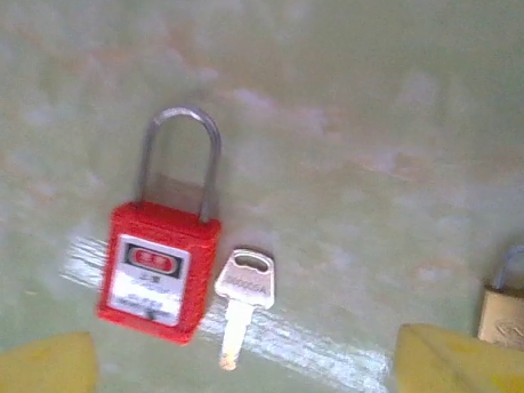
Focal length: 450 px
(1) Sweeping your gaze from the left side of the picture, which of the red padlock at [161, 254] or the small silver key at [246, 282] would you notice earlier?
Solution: the red padlock
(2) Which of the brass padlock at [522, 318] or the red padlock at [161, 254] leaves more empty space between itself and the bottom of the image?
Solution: the red padlock
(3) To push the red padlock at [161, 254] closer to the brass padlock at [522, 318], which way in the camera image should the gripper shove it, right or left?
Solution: right
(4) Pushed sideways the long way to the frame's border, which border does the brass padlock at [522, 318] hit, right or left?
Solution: left
